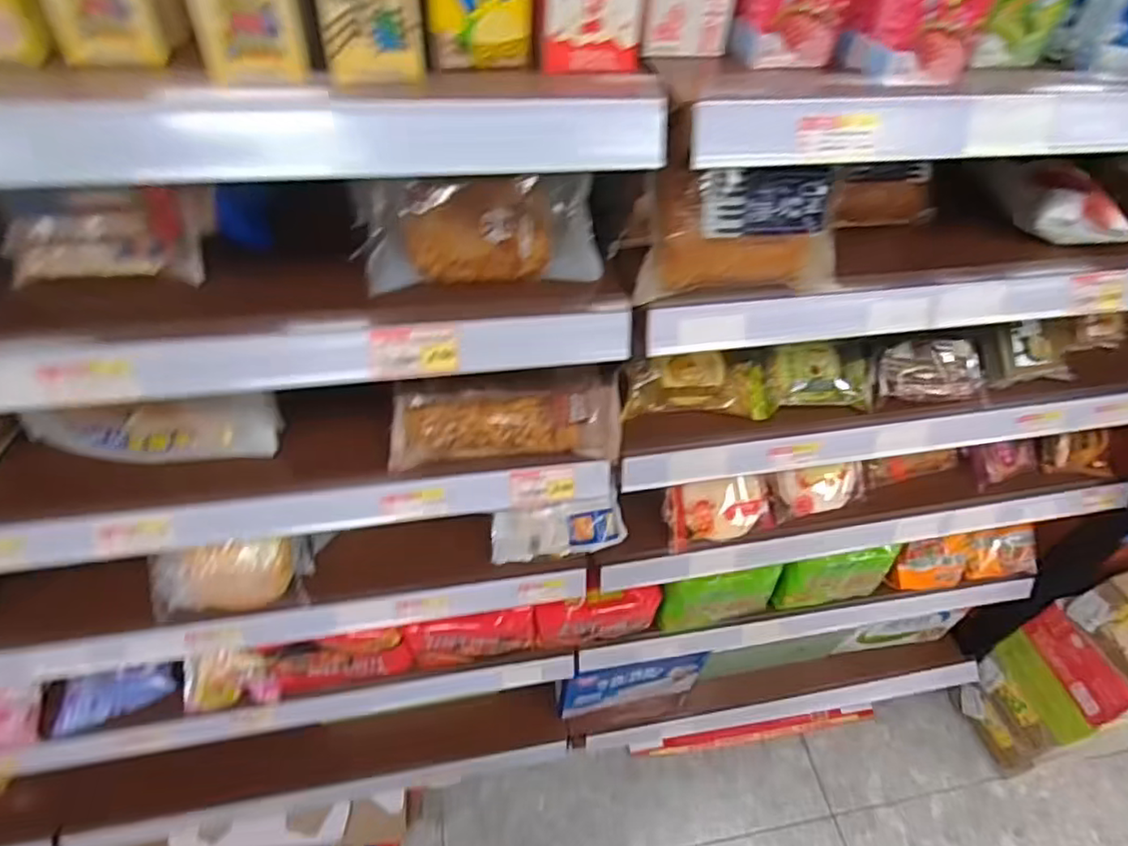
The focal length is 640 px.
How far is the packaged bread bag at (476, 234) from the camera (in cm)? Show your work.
Opposite edges: (358, 248), (594, 234)
True size ≈ 20.6 cm
Size in the image = √((594 - 358)² + (248 - 234)²) = 236 px
Depth = focal length · true size / size in the image = 640 · 20.6 / 236 = 55.9 cm
